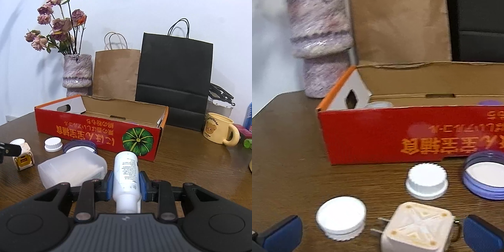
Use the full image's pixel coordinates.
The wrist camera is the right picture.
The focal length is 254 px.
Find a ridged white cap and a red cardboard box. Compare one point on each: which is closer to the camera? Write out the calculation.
Ridged white cap: at (427, 181), depth ≈ 23.6 cm
Red cardboard box: at (452, 135), depth ≈ 26.4 cm
Depths: 23.6 < 26.4
Closer to the camera: ridged white cap
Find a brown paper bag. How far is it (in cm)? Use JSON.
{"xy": [400, 17], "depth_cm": 47.0}
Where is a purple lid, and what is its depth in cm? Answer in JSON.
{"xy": [492, 176], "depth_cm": 24.8}
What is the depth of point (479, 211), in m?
0.215
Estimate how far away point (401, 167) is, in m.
0.284
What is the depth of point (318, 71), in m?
0.492
